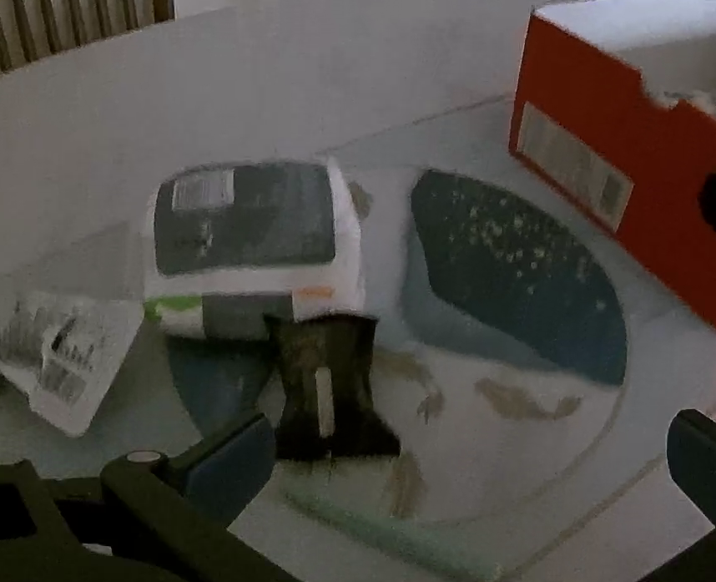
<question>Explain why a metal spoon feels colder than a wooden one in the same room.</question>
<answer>Metal conducts heat away from your hand faster than wood does.</answer>
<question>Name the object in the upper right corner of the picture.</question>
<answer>a red cardboard box</answer>
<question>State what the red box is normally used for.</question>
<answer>storing or carrying items</answer>
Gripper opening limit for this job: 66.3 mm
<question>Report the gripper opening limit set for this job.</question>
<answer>66.3 mm</answer>
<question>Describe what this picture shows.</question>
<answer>A gripper hovers over a pale surface with a printed round design, on which lie a white and grey plastic pack, a small dark packet, a crumpled whitish packet and a red box.</answer>
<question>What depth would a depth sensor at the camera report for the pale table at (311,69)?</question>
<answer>50.6 centimetres</answer>
